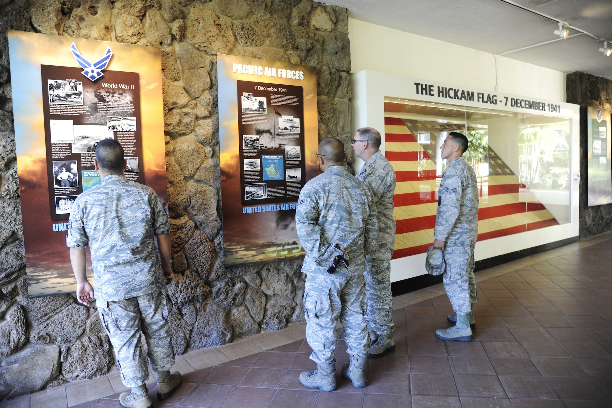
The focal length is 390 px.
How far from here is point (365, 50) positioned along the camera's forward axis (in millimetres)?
4734

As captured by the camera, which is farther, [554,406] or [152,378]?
[152,378]

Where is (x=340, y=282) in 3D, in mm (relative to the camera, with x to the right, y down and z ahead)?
(228, 513, 2535)

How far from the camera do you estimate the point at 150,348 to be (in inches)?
102

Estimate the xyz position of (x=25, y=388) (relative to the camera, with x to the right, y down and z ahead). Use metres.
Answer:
(-2.01, 1.32, 2.77)

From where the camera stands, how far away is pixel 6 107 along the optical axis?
271 cm

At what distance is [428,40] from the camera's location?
5.46 m

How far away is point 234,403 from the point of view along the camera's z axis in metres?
2.56

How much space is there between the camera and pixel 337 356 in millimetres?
3172

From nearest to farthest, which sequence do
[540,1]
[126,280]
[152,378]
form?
[126,280] → [152,378] → [540,1]

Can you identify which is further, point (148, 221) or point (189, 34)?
point (189, 34)

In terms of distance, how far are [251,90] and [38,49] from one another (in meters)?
1.62

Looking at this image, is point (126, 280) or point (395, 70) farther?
point (395, 70)

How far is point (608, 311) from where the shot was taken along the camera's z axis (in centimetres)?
400

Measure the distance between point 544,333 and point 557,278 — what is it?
2144 millimetres

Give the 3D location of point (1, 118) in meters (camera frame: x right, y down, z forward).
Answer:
(-2.12, -0.60, 2.69)

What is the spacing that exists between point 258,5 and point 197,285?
265cm

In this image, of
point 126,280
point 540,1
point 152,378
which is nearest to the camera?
point 126,280

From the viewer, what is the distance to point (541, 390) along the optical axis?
2.58 metres

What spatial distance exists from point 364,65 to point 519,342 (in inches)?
134

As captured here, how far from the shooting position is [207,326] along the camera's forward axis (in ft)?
11.2

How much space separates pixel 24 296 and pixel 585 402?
12.7 feet

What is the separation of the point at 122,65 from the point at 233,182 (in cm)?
126
